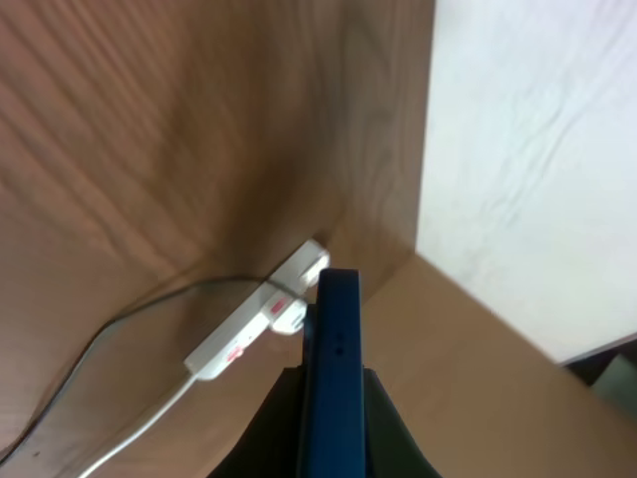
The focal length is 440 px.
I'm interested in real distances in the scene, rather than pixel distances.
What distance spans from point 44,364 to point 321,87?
0.307 metres

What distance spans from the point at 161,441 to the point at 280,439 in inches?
25.16

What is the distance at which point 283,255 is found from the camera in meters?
0.508

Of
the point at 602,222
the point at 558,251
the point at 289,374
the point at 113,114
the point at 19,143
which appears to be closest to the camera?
the point at 289,374

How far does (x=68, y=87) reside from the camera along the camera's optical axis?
21.7 cm

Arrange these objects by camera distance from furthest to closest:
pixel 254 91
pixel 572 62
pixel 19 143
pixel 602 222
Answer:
pixel 602 222 → pixel 572 62 → pixel 254 91 → pixel 19 143

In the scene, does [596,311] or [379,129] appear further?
[596,311]

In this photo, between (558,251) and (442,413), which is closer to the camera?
(558,251)

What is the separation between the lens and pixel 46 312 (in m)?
0.303

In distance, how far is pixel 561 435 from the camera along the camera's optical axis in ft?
2.442

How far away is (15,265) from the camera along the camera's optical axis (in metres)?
0.262

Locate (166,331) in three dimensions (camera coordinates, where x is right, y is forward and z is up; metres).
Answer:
(-0.149, 0.431, -0.091)

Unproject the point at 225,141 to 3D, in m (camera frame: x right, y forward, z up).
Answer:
(-0.068, 0.320, 0.071)

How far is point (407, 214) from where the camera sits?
748 millimetres

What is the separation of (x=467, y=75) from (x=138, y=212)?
33.5cm

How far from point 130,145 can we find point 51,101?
5.3cm

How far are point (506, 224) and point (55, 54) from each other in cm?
54.2

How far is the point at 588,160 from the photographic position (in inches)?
15.39

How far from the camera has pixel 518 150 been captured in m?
0.454

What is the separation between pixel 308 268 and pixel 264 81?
258 millimetres

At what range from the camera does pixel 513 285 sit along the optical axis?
71.3 cm

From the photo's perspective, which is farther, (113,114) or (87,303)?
(87,303)

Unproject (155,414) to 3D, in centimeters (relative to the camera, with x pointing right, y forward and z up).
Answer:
(-19.4, 52.5, -21.0)
